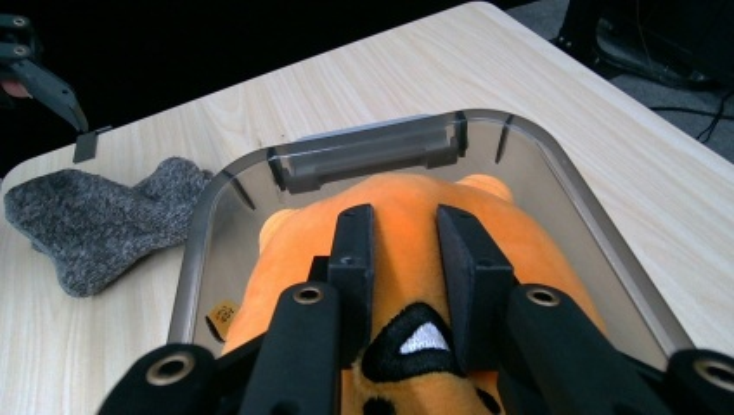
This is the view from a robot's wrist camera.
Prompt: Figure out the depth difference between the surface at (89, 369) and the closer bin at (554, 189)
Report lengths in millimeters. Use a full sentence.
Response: From the camera, the surface at (89, 369) is more distant than the bin at (554, 189) by 105 mm.

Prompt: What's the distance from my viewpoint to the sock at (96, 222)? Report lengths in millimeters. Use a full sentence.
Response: The z-distance from the camera to the sock at (96, 222) is 282 mm.

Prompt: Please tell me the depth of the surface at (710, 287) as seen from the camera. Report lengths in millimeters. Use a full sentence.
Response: Measured from the camera, the surface at (710, 287) is 244 mm away.

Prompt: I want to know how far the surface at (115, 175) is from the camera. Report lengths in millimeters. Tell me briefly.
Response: The depth of the surface at (115, 175) is 378 mm.

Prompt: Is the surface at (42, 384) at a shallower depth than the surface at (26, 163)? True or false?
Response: True

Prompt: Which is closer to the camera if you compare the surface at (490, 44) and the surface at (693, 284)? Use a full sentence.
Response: When the surface at (490, 44) and the surface at (693, 284) are compared by distance to the camera, the closer is the surface at (693, 284).

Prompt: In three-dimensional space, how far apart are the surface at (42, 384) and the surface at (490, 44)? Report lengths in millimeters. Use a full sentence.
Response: The surface at (42, 384) and the surface at (490, 44) sit about 515 mm from each other.

